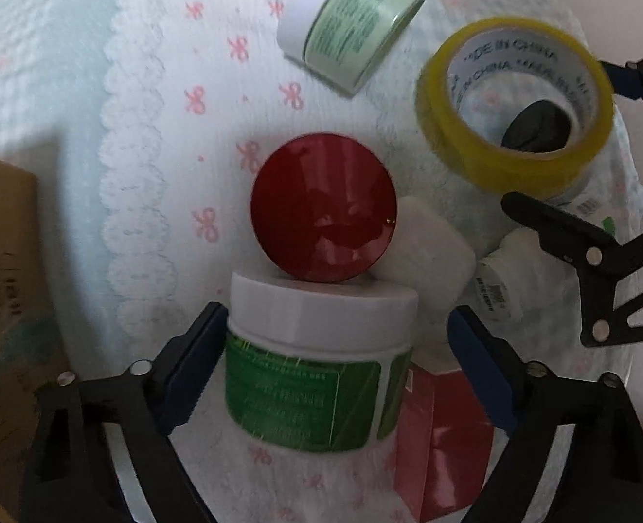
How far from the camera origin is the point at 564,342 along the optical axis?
6.23 inches

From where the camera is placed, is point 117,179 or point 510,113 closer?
point 117,179

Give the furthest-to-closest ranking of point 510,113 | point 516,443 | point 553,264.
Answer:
point 510,113
point 553,264
point 516,443

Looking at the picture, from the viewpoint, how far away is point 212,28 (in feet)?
0.33

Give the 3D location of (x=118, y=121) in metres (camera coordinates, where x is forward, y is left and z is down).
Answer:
(0.095, 0.088, -0.056)

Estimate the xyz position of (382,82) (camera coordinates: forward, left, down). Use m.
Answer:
(0.123, -0.029, -0.086)

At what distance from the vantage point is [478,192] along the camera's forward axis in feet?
0.45

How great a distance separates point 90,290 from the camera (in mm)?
97

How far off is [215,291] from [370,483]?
12.4cm

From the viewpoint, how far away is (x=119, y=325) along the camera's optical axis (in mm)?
100

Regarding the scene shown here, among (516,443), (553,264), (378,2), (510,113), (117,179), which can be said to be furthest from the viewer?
(510,113)

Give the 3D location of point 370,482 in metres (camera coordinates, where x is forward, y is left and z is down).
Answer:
(0.124, -0.023, 0.118)

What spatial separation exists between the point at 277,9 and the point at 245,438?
20.2 cm

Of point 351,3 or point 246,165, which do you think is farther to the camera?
point 246,165

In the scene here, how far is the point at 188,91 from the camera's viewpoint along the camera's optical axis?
101 mm

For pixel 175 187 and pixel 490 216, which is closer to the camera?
pixel 175 187

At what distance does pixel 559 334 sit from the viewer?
0.16 meters

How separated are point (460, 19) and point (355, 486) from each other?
0.937 ft

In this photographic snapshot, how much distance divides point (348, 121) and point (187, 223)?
80 mm

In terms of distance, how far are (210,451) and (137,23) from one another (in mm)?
207

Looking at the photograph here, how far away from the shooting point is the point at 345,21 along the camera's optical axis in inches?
3.08

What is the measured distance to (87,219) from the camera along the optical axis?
9.5 centimetres

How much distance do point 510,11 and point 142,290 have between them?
11.63 inches
